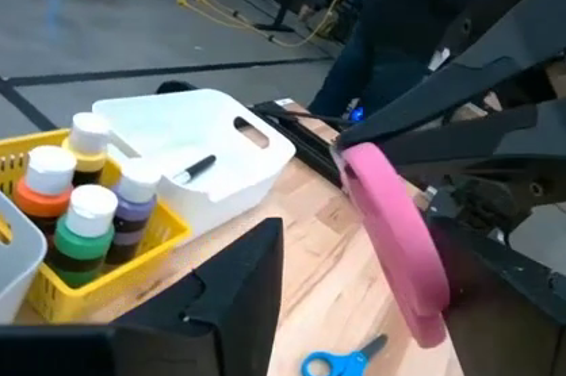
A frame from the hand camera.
(1) End effector frame, image vertical: up or down toward the scissors at (348, 365)?
Solution: down
(2) How far do I shift left or right to line up with the yellow basket at (62, 302)?
Solution: left by 6.8 inches
(3) From the tips of the fingers, how far forward along the approach axis is the scissors at (348, 365)?
Solution: 8.1 inches
(4) Find how much the yellow basket at (62, 302) is above or below the end effector axis, per the wrist camera.
Solution: down by 4.7 inches
